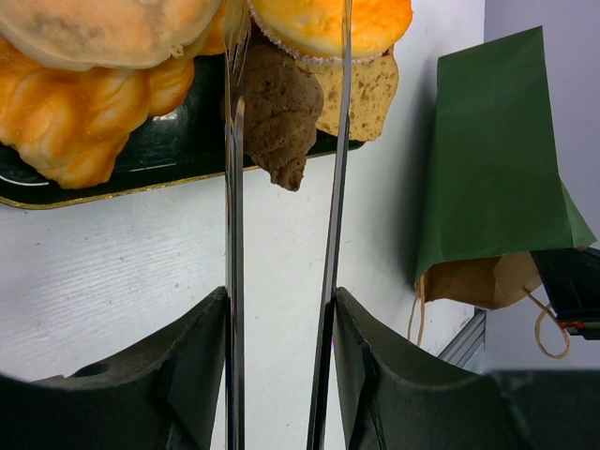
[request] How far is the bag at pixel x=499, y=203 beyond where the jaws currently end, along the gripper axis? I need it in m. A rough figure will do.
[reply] around 0.16 metres
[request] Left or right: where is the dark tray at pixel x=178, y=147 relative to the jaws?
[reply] left
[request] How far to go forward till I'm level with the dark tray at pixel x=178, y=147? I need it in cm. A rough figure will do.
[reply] around 12 centimetres
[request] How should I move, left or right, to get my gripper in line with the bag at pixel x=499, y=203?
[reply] right
